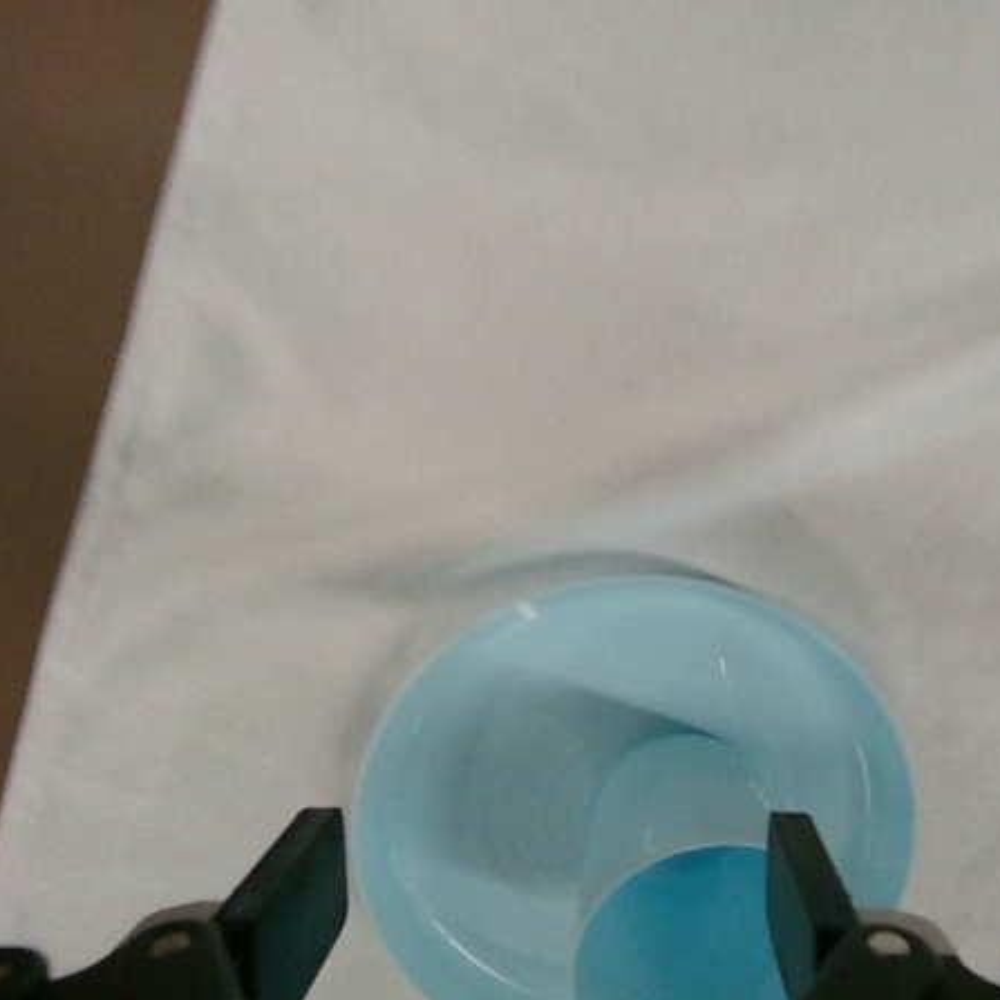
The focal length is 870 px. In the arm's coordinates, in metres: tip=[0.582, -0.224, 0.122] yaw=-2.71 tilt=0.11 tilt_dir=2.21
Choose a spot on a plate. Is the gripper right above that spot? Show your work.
Plate: at (446, 828)
Spot straight below the gripper: (568, 663)
Offset right in the image ≈ -0.043 m
Offset up in the image ≈ -0.058 m
Image right, in the arm's axes = (cos(yaw), sin(yaw)) = (cos(-2.71), sin(-2.71)) = (-0.908, -0.418)
Image up, in the arm's axes = (-sin(yaw), cos(yaw)) = (0.418, -0.908)
Move = offset right × image right + offset up × image up = -0.043 × (-0.908, -0.418) + (-0.058) × (0.418, -0.908) = (0.015, 0.071) m
New position = tip + move = (0.582, -0.224) + (0.015, 0.071) = (0.597, -0.153) m
Length of the move = √(0.015² + 0.071²) = 0.073 m
Lined up (within 0.02 m)? 0.073 ≥ 0.02, so no
